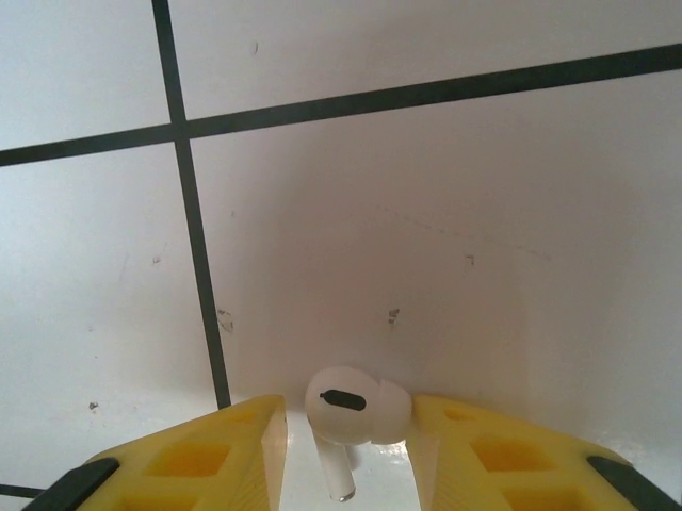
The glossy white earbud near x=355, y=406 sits 9 centimeters from the camera.
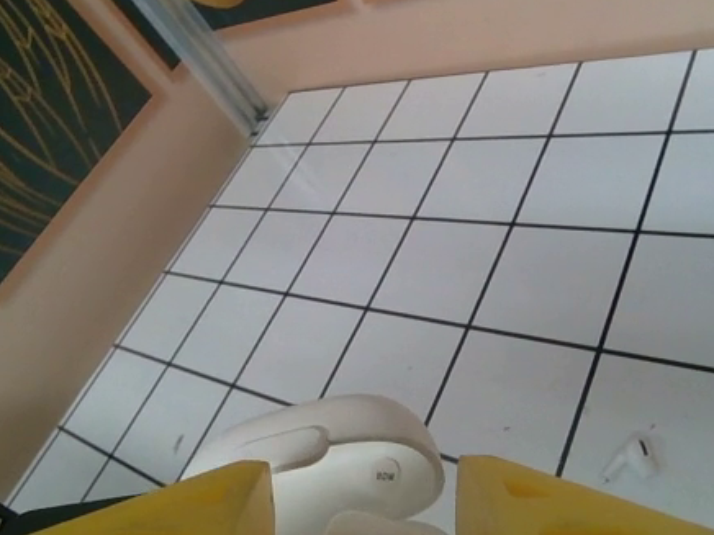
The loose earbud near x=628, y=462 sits 38 centimeters from the camera.
